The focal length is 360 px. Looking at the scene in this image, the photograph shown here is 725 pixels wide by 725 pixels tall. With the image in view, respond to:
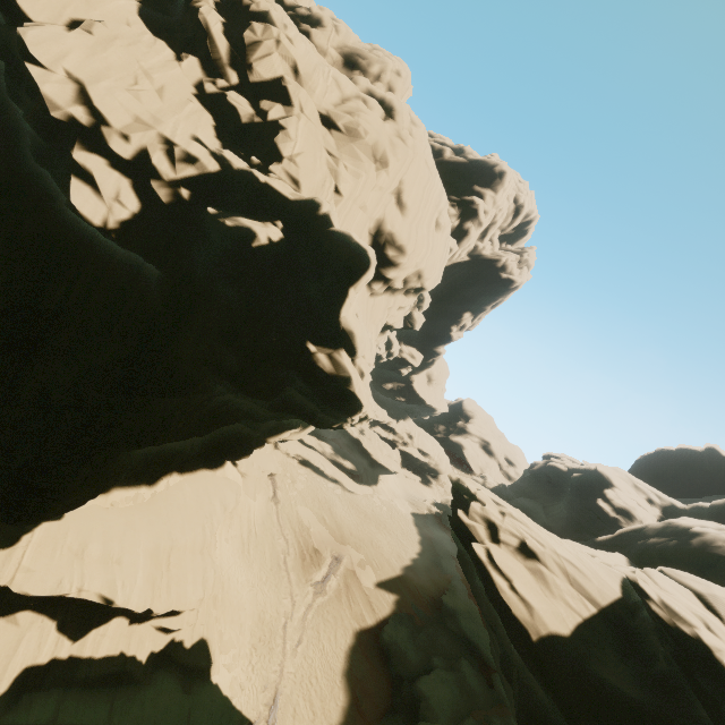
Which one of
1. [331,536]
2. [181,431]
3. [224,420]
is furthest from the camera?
[331,536]

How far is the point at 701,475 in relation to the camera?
5497 cm

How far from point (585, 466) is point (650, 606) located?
4189cm

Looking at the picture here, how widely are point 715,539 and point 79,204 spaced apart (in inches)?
1827

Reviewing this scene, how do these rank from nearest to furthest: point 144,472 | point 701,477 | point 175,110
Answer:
1. point 175,110
2. point 144,472
3. point 701,477

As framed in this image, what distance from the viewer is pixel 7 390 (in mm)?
12281

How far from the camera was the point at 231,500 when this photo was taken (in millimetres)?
29031

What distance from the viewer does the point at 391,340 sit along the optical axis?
4838cm

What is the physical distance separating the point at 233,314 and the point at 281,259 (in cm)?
260

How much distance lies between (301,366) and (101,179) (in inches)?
344

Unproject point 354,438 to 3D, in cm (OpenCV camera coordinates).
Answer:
(-119, 1069, 5069)

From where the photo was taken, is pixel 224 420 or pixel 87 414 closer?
pixel 87 414

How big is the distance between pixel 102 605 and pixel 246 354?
14407 millimetres

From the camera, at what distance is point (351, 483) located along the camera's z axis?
45.3 meters

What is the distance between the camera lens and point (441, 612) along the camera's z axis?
3288 cm

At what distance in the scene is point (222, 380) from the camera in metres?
13.6

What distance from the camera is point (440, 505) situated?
53375 millimetres

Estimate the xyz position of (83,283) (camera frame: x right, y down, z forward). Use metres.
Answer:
(-10.30, -2.90, 13.38)

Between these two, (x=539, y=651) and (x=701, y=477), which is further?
(x=701, y=477)

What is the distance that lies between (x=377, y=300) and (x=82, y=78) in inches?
681

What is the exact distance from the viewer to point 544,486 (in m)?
53.8

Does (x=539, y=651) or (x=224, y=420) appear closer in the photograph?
(x=539, y=651)

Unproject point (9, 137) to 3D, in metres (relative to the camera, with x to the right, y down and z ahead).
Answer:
(-12.81, -8.17, 13.16)
